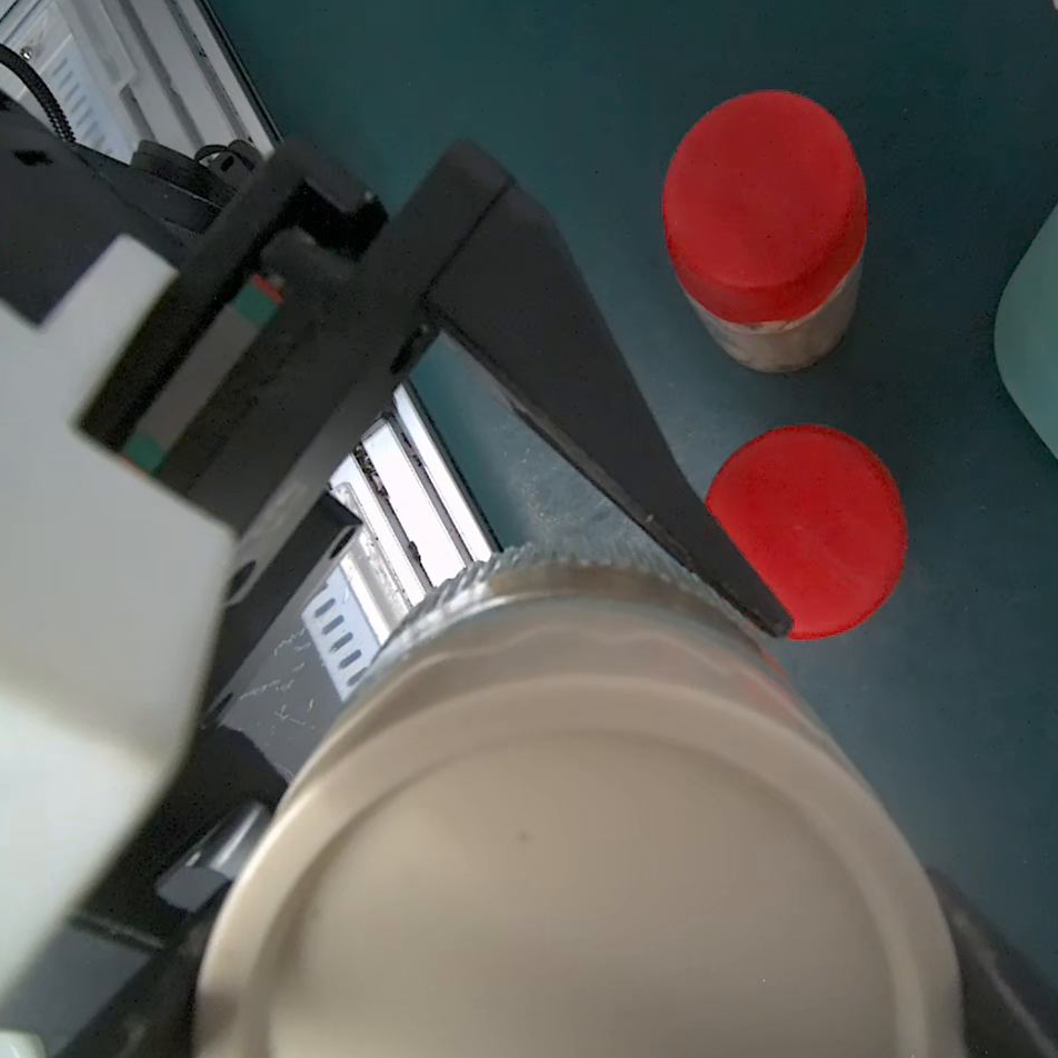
Do you know how wide the lid near <761, 188> is? I need it in centimetres. Tell me briefly. 6.7 cm or so.
distance camera the lid near <761, 188>
I need it in centimetres. Answer in a sentence. I'd estimate 25.8 cm.
